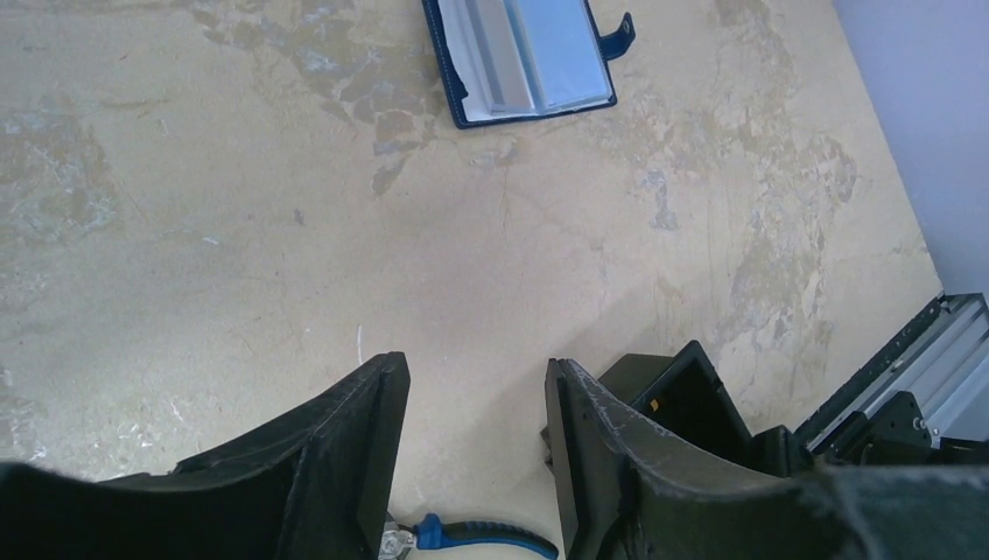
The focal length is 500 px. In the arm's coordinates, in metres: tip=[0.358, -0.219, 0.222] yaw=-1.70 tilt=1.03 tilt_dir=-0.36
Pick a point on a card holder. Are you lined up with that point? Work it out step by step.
Card holder: at (524, 53)
Spot straight below the gripper: (376, 359)
Gap right in the picture ~ 0.099 m
Gap up in the picture ~ 0.235 m
Picture right, in the arm's axes = (cos(yaw), sin(yaw)) = (cos(-1.70), sin(-1.70)) = (-0.129, -0.992)
Picture up, in the arm's axes = (-sin(yaw), cos(yaw)) = (0.992, -0.129)
Move = gap right * picture right + gap up * picture up = 0.099 * (-0.129, -0.992) + 0.235 * (0.992, -0.129) = (0.220, -0.129) m
New position = tip + move = (0.358, -0.219) + (0.220, -0.129) = (0.578, -0.348) m
Distance to move = sqrt(0.220**2 + (-0.129)**2) = 0.255 m
Lined up (within 0.02 m)? 0.255 >= 0.02, so no
